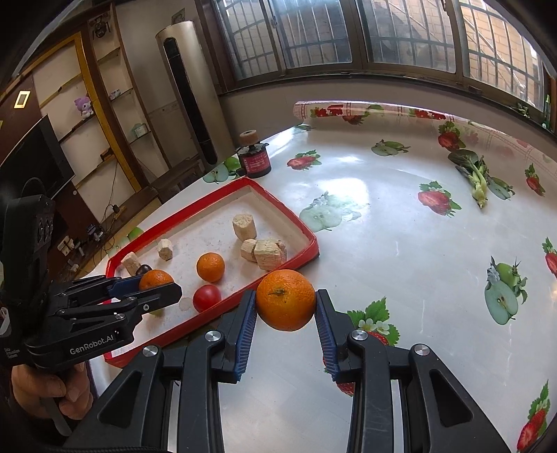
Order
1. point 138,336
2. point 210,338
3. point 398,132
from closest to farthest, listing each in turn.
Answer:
point 210,338, point 138,336, point 398,132

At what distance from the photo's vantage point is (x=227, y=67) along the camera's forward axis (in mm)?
1518

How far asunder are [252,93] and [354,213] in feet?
5.786

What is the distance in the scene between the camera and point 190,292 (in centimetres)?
24.3

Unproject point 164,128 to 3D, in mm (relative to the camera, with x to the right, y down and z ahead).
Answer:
(-1191, -1111, 1680)

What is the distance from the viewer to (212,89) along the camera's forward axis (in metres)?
1.508

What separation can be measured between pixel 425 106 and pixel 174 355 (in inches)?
52.94

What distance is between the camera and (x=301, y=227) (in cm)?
24.7

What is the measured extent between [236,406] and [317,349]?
0.092m

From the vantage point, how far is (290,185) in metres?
0.366

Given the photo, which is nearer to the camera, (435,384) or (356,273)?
(435,384)

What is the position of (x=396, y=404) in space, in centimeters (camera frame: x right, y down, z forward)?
(9.2, 13.4, 11.8)

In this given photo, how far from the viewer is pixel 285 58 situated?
1.246 metres

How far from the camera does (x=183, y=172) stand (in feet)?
4.638

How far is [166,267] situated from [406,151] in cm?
51.1

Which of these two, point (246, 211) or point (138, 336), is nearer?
point (138, 336)

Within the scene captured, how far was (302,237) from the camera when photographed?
10.41 inches

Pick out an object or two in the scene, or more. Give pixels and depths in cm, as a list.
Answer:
- red tomato [207, 297]: 20.4 cm
- tablecloth [393, 244]: 23.1 cm
